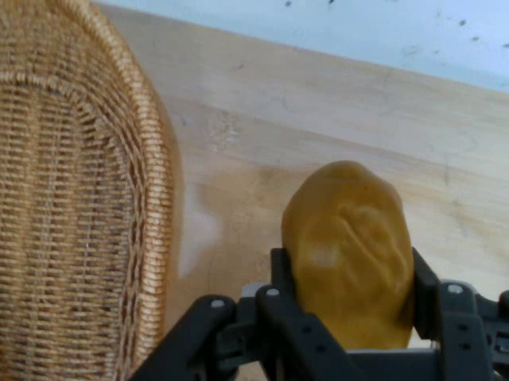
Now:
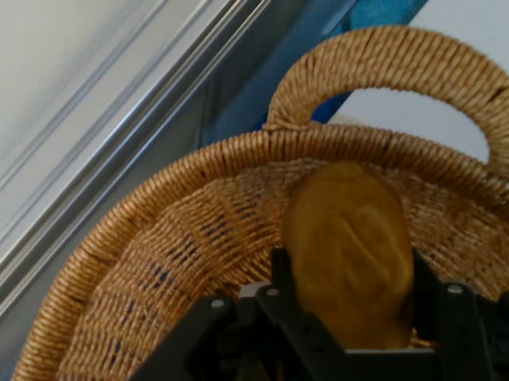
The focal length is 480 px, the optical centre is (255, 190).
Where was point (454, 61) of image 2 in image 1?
out of view
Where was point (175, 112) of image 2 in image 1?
out of view
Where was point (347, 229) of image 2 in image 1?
moved
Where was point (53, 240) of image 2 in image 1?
out of view
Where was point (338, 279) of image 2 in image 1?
moved
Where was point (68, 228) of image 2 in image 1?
out of view
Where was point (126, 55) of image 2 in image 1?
out of view
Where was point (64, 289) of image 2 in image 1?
out of view
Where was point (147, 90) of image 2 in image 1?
out of view
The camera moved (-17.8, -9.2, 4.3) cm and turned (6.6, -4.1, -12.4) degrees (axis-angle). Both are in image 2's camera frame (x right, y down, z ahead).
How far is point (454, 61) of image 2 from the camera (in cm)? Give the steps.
Match in image 1: out of view, so can't triangulate
Estimated depth: about 18.1 cm
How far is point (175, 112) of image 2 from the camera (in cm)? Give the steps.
Match in image 1: out of view, so can't triangulate
Estimated depth: about 43.0 cm
